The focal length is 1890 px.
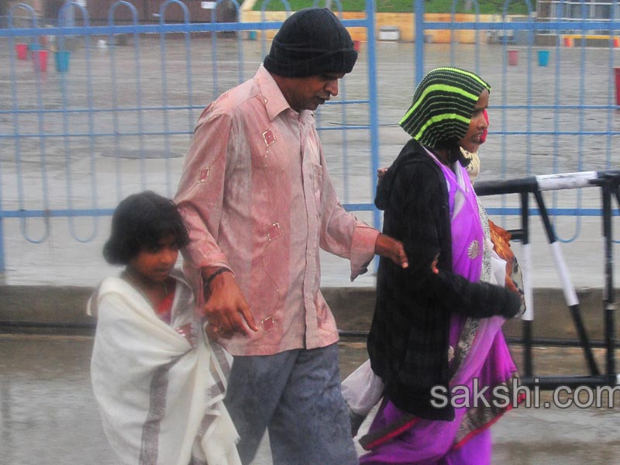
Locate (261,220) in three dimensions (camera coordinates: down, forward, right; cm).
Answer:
(-3, 525, -13)

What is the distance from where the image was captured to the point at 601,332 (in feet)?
33.4

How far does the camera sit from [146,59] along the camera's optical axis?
1136 cm

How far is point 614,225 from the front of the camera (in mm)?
11757

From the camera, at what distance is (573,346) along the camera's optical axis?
10.1 meters

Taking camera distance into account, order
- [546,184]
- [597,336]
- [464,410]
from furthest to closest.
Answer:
1. [597,336]
2. [546,184]
3. [464,410]

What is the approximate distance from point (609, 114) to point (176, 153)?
437 cm

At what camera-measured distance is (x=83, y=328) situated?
10701 millimetres

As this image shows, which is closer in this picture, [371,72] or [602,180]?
[602,180]

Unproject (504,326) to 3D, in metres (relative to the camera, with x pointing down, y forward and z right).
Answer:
(0.46, 9.22, 0.95)

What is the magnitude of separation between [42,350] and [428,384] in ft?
15.7

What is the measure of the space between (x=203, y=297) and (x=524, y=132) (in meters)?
5.71

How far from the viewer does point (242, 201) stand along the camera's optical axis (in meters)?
5.24

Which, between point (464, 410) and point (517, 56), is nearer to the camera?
point (464, 410)

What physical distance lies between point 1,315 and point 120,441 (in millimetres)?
5927

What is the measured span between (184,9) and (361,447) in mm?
4001

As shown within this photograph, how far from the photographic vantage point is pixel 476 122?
5951 mm

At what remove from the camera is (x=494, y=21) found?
1030 centimetres

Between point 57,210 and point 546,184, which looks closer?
point 546,184

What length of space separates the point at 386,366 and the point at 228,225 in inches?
45.3

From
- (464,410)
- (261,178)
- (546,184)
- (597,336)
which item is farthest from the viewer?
(597,336)

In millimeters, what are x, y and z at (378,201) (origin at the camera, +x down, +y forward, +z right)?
(-101, 6112, 221)

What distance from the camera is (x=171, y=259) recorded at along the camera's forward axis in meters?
5.03
